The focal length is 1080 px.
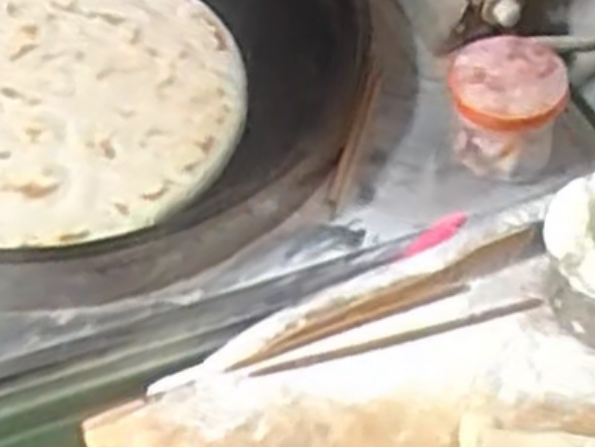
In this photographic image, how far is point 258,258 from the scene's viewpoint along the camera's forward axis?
90.0 cm

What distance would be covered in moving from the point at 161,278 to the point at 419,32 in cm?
37.5

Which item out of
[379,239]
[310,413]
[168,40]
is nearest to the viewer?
[310,413]

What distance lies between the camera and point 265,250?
2.998 feet

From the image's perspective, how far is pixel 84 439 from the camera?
0.774 meters

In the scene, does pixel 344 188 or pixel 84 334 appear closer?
pixel 84 334

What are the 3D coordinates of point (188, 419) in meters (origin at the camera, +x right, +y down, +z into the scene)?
(-0.077, 0.139, 0.786)

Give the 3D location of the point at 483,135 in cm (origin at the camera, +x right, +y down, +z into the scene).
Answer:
(15.5, -7.3, 88.8)

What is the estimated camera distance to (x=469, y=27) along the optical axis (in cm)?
101.7

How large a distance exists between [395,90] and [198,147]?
217 millimetres

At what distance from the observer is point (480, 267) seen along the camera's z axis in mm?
849

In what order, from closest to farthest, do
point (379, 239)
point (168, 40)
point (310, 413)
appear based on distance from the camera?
point (310, 413) → point (379, 239) → point (168, 40)

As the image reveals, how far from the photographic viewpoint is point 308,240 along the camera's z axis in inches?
35.71

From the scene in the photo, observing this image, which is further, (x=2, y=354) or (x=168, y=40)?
(x=168, y=40)

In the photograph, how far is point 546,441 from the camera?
2.166 ft

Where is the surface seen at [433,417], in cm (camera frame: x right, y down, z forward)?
(10.0, 14.2, 79.2)

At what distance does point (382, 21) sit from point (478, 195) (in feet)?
0.808

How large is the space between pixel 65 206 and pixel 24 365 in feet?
0.418

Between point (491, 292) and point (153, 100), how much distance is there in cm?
33.6

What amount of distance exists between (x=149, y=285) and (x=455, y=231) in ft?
0.812

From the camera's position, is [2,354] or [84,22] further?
[84,22]

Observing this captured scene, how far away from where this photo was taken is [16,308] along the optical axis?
33.88 inches

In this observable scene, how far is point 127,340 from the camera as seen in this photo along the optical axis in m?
0.853
